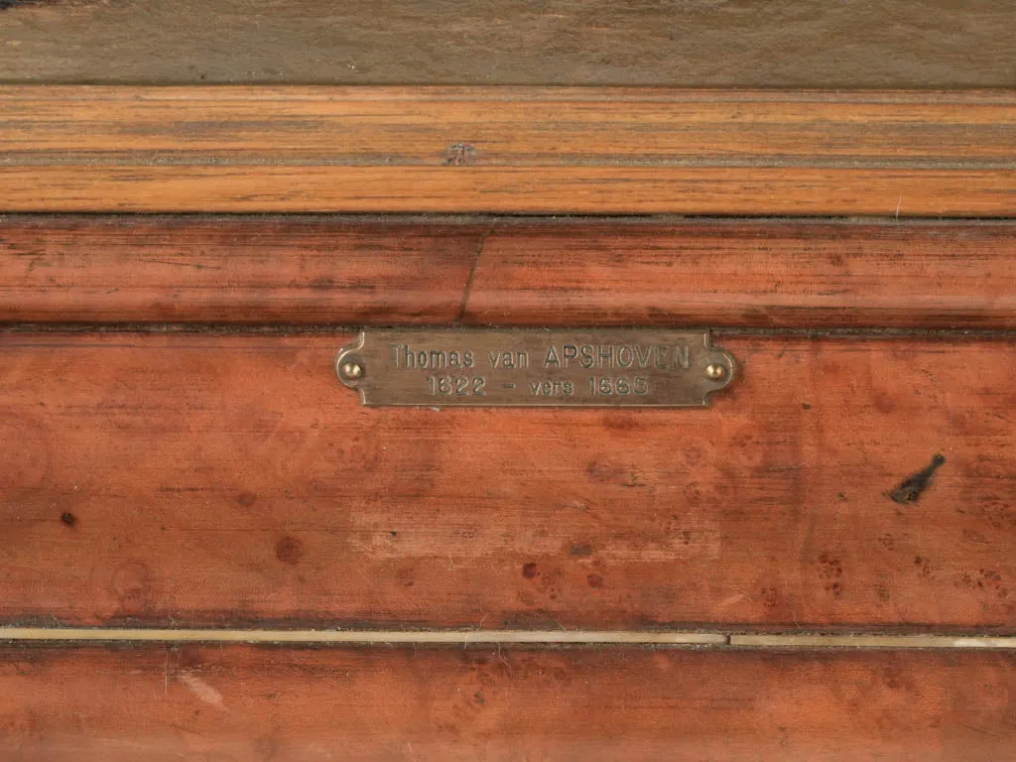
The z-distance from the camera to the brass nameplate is 0.20 metres.
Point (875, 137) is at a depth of 0.19 metres.
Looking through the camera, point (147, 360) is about 0.20 metres away.
